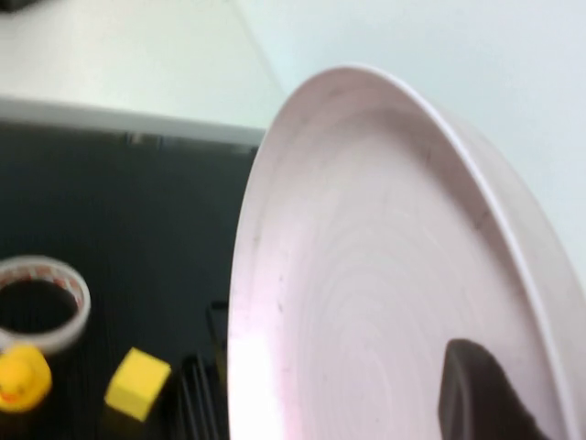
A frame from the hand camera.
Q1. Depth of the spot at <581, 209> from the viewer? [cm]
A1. Approximately 46.4 cm

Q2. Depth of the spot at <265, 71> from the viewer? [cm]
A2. Approximately 93.0 cm

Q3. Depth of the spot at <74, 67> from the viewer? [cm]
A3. Approximately 74.8 cm

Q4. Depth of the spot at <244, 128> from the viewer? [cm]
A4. Approximately 79.7 cm

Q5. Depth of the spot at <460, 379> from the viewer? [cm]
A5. Approximately 10.0 cm

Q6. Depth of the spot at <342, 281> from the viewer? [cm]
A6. Approximately 21.5 cm

